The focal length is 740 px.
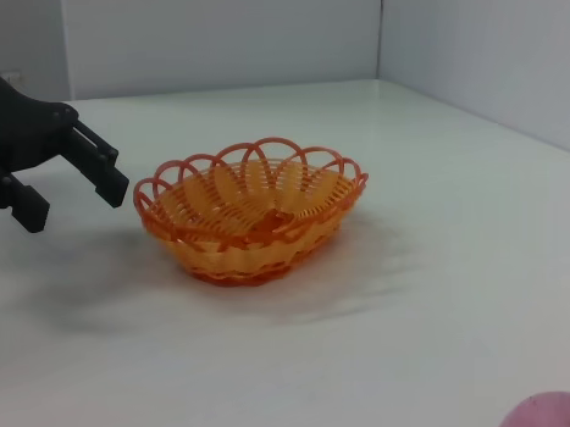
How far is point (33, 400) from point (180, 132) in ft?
1.40

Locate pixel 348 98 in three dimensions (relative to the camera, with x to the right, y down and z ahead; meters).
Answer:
(0.076, -0.138, 0.876)

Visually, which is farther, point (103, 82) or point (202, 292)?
point (103, 82)

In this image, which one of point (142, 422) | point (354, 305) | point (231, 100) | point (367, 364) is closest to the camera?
point (142, 422)

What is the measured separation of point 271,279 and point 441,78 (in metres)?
0.50

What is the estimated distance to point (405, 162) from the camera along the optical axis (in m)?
0.65

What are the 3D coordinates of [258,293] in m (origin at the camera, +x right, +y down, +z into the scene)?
(-0.015, 0.045, 0.420)

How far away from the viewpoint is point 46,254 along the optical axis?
461mm

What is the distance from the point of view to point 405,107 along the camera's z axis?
2.742ft

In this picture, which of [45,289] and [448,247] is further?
[448,247]

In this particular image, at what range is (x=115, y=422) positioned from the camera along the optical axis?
313 millimetres

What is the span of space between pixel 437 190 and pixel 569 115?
0.602ft

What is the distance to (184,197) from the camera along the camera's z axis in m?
0.47

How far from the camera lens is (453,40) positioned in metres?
0.82

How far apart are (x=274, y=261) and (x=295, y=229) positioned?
24 mm

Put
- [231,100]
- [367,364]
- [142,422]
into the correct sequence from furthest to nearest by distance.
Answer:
[231,100] > [367,364] > [142,422]

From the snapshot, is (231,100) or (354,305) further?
(231,100)

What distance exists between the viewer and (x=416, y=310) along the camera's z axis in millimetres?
407

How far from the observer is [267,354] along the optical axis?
36.2 centimetres

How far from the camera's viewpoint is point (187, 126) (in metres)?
0.75

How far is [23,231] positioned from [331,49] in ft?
1.84

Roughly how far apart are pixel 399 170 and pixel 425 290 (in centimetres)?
21.5

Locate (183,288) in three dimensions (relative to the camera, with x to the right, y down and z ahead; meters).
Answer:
(-0.058, 0.043, 0.423)
